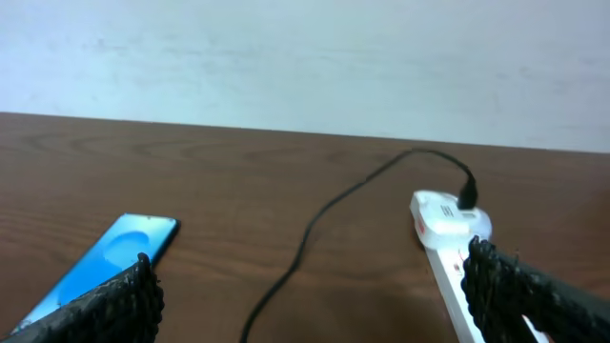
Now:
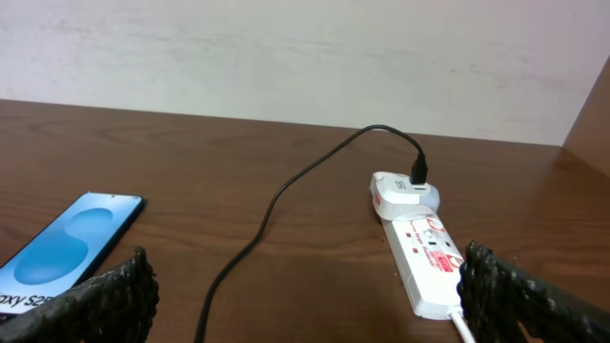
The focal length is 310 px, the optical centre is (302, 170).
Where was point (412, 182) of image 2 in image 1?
[459, 207]
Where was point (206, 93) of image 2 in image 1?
[238, 106]
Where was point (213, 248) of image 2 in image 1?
[248, 276]
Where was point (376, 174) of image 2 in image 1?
[418, 195]
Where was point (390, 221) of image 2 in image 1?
[435, 250]
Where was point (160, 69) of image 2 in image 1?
[193, 82]
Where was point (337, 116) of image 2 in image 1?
[373, 126]
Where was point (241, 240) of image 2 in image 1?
[277, 268]
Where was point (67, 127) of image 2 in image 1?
[106, 142]
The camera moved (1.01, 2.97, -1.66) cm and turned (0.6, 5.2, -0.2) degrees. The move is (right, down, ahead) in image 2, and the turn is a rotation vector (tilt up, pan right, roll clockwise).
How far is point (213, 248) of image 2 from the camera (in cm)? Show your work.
In image 1: (248, 276)
Lens distortion: small
Without the rotation = (248, 276) rotated by (-0.6, -5.2, 0.2) degrees = (218, 282)
Parallax in y = 282 - 248 = 34 px
Pixels from centre = 282 - 170 = 112 px
Depth = (focal length * move down - pixels from centre * move ahead) / parallax = (310 * 2.97 - 112 * (-1.66)) / 34 = (920.7 - (-185.92)) / 34 = 1106.62 / 34 = 32.5 cm
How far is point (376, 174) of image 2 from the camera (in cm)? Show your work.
In image 1: (418, 195)
Lens distortion: small
Without the rotation = (418, 195) rotated by (-0.6, -5.2, 0.2) degrees = (387, 198)
Parallax in y = 198 - 174 = 24 px
Pixels from centre = 198 - 170 = 28 px
Depth = (focal length * move down - pixels from centre * move ahead) / parallax = (310 * 2.97 - 28 * (-1.66)) / 24 = (920.7 - (-46.48)) / 24 = 967.18 / 24 = 40.3 cm
